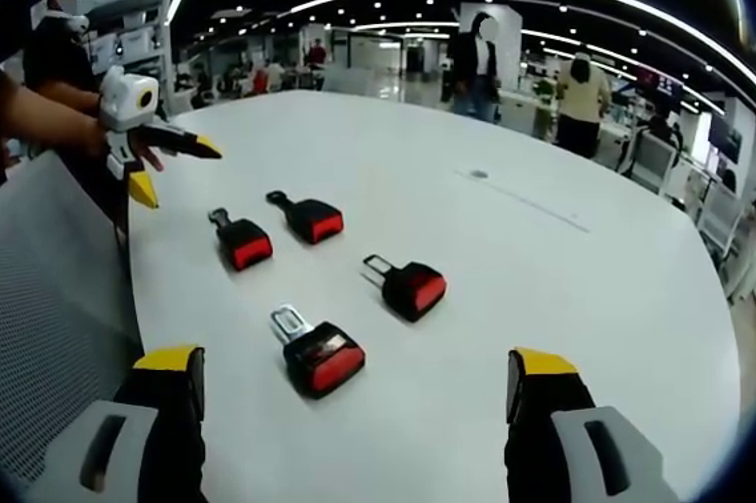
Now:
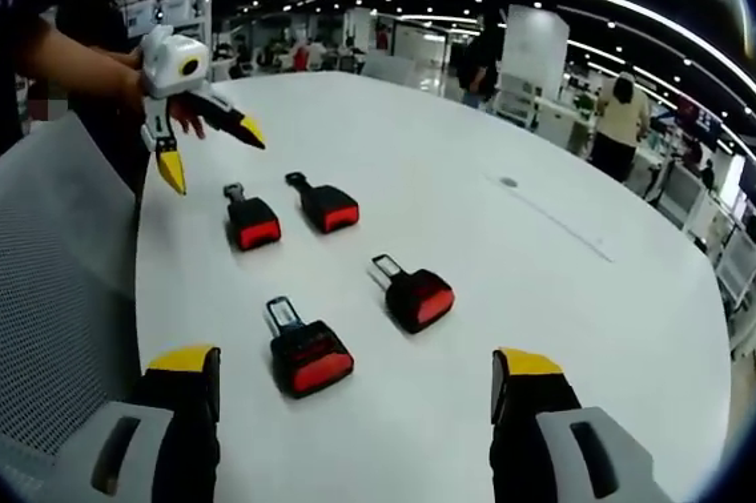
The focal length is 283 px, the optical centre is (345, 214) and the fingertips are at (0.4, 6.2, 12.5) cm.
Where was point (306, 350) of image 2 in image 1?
[318, 351]
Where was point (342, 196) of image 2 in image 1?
[325, 207]
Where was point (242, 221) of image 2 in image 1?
[234, 242]
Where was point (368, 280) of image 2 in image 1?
[362, 280]
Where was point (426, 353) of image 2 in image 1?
[427, 338]
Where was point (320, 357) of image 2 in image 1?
[333, 355]
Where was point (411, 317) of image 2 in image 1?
[410, 307]
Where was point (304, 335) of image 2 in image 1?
[313, 338]
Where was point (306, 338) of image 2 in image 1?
[316, 340]
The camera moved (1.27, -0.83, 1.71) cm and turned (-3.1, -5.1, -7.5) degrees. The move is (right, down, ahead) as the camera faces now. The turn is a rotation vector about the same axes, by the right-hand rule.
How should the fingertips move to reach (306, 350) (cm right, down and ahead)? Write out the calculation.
Same point in image 1: (318, 351)
Lens distortion: small
Without the rotation = (318, 351) rotated by (3.1, 5.1, 7.5) degrees = (327, 329)
Parallax in x = 327 − 306 = 21 px
Pixels from centre = 327 − 345 = -18 px
Depth = (focal length × move right − pixels from centre × move ahead) / parallax = (283 × 1.27 − (-18) × 1.71) / 21 = (359.41 − (-30.78)) / 21 = 390.19 / 21 = 18.6 cm
Right of the camera ≈ -2.8 cm
Down from the camera ≈ 9.8 cm
From the fingertips = (right, down, depth) − fingertips = (-2.8, 9.8, 18.6) − (0.4, 6.2, 12.5) = (-3.2, 3.6, 6.1) cm
Between the fingers? no
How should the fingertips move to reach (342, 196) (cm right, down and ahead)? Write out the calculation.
Same point in image 1: (325, 207)
Lens distortion: small
Without the rotation = (325, 207) rotated by (3.1, 5.1, 7.5) degrees = (352, 191)
Parallax in x = 352 − 342 = 10 px
Pixels from centre = 352 − 345 = 7 px
Depth = (focal length × move right − pixels from centre × move ahead) / parallax = (283 × 1.27 − 7 × 1.71) / 10 = (359.41 − 11.97) / 10 = 347.44 / 10 = 34.7 cm
Right of the camera = (x − centre x) × depth / focal length = (342 − 345) × 34.7 / 283 = -0.4 cm
Down from the camera = (y − centre y) × depth / focal length = (196 − 214) × 34.7 / 283 = -2.2 cm
From the fingertips = (right, down, depth) − fingertips = (-0.4, -2.2, 34.7) − (0.4, 6.2, 12.5) = (-0.8, -8.4, 22.2) cm
Between the fingers? no
